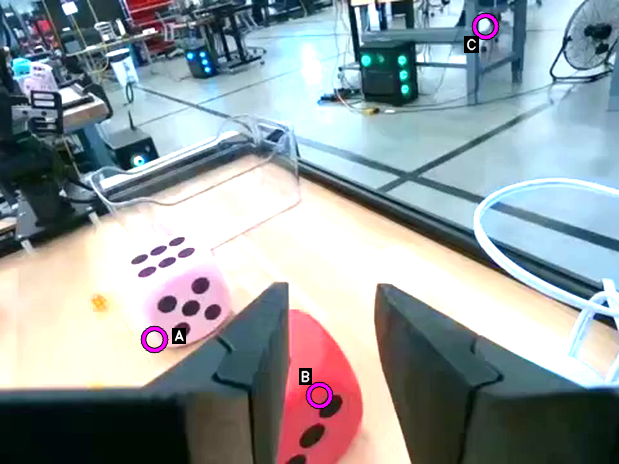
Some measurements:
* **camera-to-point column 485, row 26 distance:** 3.41 m.
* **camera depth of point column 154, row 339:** 0.41 m.
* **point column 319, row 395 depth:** 0.24 m.
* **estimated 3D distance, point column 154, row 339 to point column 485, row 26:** 3.83 m.
